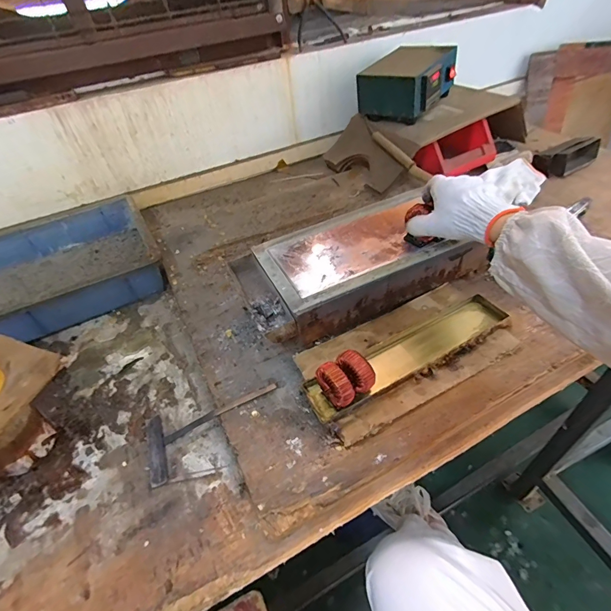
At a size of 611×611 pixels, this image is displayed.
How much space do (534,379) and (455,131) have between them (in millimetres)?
622

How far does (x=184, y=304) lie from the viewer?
1.998ft

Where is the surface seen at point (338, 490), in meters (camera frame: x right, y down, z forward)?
(0.034, 0.195, 0.386)

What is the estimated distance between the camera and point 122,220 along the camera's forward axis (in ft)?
2.664

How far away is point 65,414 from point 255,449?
0.932ft

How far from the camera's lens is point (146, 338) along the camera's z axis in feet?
1.945

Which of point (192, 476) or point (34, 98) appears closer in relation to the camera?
point (192, 476)

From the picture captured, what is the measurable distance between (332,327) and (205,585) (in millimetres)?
318

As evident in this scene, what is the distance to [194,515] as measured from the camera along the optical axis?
0.400 metres

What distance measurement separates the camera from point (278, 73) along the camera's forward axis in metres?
0.851

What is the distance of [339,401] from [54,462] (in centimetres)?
36.3

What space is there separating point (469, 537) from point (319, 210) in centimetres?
92.6

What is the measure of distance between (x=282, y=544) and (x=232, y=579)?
0.183 feet

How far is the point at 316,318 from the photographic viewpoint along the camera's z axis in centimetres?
48.4

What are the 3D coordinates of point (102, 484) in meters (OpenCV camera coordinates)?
(-0.240, 0.213, 0.433)

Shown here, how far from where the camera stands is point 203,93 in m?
0.815

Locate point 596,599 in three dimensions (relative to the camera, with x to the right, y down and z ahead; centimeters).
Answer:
(67.8, 68.5, 85.2)

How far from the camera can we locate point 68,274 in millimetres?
719

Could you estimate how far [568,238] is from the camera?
1.092ft

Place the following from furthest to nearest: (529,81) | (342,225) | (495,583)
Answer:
(529,81) > (342,225) > (495,583)

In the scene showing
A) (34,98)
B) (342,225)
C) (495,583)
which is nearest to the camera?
(495,583)

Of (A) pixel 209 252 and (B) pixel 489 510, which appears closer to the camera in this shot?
(A) pixel 209 252

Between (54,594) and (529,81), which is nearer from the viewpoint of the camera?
(54,594)
